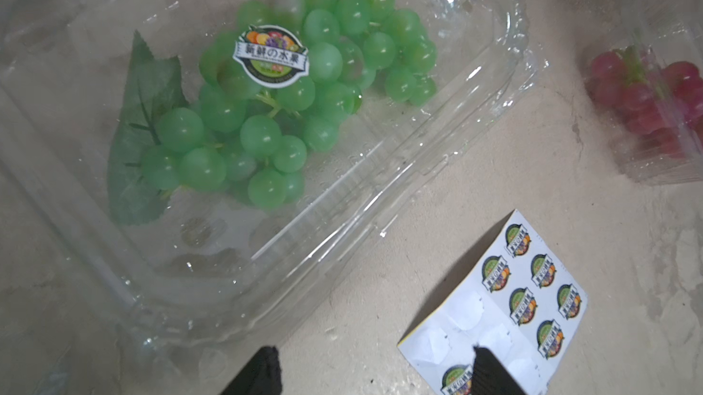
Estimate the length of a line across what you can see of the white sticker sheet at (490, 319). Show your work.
True size ≈ 8.1 cm
Edge pixels: (455, 288), (552, 376)
Size in pixels = √((552 − 455)² + (376 − 288)²) = 131 px
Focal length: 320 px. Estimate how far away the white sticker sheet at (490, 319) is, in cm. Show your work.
Distance = focal length × true size ÷ size in pixels = 320 × 8.1 ÷ 131 = 19.8 cm
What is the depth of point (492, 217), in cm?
21.4
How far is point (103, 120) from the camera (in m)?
0.173
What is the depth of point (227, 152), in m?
0.144
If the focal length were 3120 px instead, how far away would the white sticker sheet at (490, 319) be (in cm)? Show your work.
Distance = focal length × true size ÷ size in pixels = 3120 × 8.1 ÷ 131 = 192.9 cm
